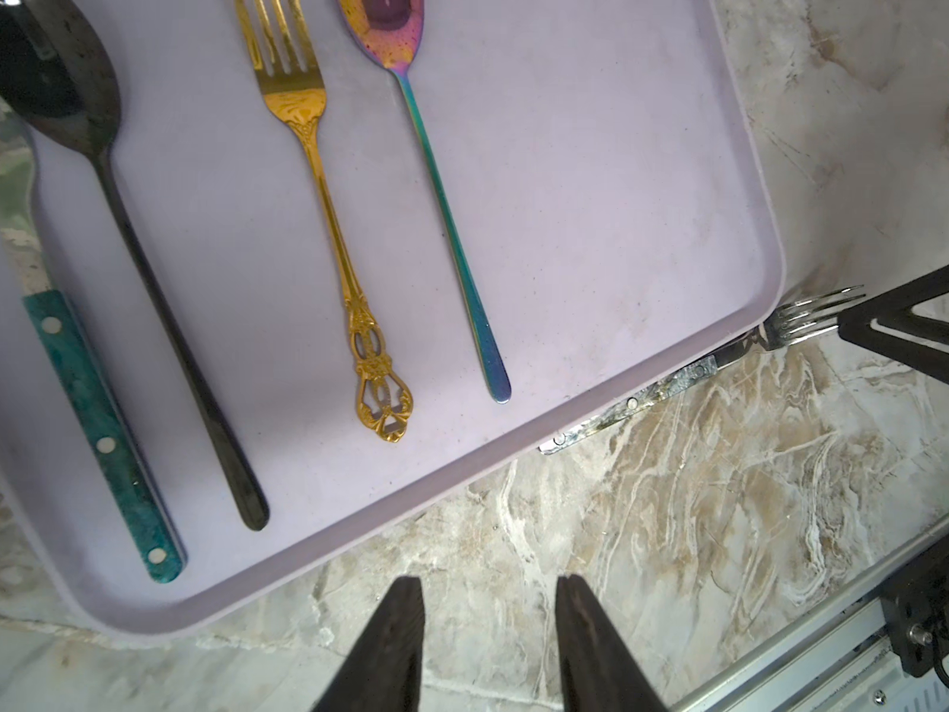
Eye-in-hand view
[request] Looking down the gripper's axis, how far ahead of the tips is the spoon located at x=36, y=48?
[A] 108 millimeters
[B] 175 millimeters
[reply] A
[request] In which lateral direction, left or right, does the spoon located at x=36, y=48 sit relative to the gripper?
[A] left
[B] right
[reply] A
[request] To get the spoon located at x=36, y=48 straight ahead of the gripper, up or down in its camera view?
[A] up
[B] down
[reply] A
